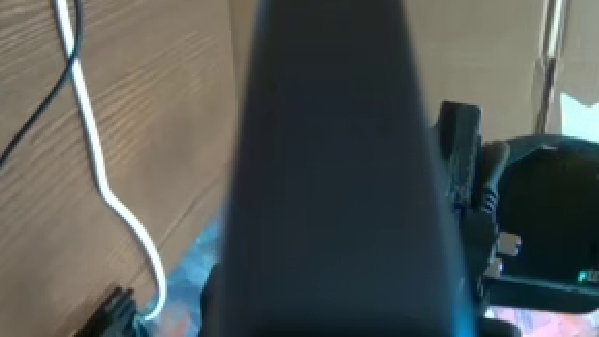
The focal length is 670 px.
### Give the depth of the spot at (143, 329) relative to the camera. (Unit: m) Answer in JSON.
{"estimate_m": 0.702}

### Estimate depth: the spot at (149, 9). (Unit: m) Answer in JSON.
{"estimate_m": 0.731}

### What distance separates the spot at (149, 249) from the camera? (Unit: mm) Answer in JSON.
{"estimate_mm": 751}

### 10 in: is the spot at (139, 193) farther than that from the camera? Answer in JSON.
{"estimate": true}

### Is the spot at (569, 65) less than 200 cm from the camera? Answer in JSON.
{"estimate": true}

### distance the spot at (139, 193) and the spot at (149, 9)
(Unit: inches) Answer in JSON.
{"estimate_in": 7.8}

